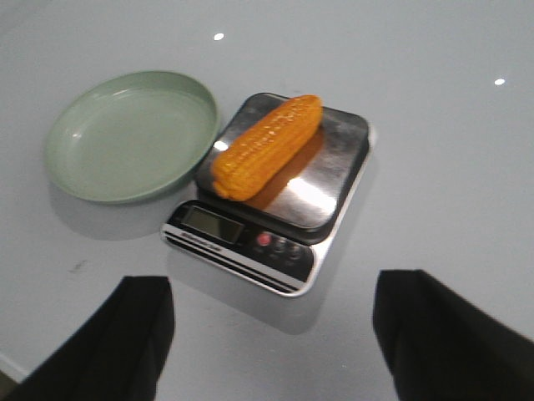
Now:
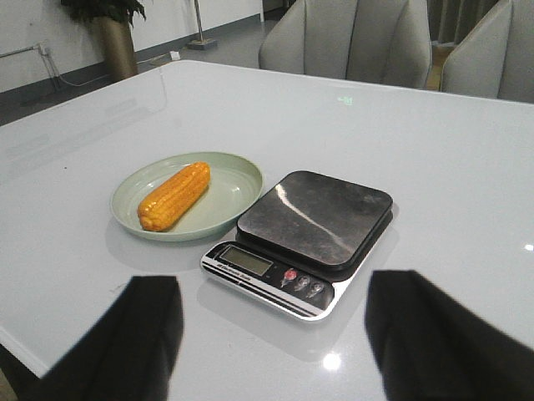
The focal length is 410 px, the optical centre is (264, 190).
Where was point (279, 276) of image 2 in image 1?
[252, 243]
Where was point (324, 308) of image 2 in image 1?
[305, 279]
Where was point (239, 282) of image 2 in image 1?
[209, 255]
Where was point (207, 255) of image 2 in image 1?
[168, 222]
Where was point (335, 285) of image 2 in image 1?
[313, 247]
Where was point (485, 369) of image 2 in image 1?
on the gripper
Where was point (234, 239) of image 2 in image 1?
[196, 196]
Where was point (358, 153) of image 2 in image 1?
[325, 49]
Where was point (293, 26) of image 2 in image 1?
out of view
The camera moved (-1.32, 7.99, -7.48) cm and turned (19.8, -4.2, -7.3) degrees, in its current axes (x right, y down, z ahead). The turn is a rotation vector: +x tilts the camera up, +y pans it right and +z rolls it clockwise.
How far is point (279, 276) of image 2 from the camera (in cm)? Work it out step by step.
In image 1: (252, 243)
Lens distortion: small
With the camera's turn undone = (252, 243) rotated by (-19.8, 4.2, 7.3) degrees = (265, 400)
Disparity in y = 400 - 276 = 124 px
Pixels from centre = 400 - 190 = 210 px
Depth = (focal length * move down - pixels from centre * move ahead) / disparity = (410 * 7.99 - 210 * (-7.48)) / 124 = (3275.9 - (-1570.8)) / 124 = 4846.7 / 124 = 39.1 cm
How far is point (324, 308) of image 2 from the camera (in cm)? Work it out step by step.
In image 1: (305, 279)
Lens distortion: small
With the camera's turn undone = (305, 279) rotated by (-19.8, 4.2, 7.3) degrees = (321, 456)
Disparity in y = 456 - 308 = 148 px
Pixels from centre = 456 - 190 = 266 px
Depth = (focal length * move down - pixels from centre * move ahead) / disparity = (410 * 7.99 - 266 * (-7.48)) / 148 = (3275.9 - (-1989.68)) / 148 = 5265.58 / 148 = 35.6 cm
